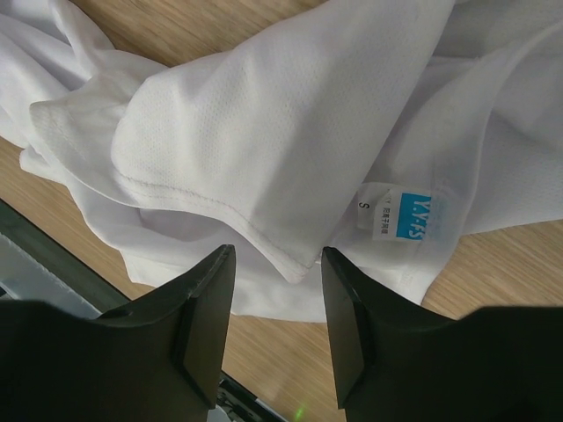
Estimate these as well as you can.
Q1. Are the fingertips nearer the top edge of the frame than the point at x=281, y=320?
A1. Yes.

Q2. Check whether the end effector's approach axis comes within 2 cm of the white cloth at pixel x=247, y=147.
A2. No.

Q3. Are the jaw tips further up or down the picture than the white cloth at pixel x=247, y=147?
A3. Down.

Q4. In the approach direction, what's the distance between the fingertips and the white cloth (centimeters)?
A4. Roughly 1.4 cm.

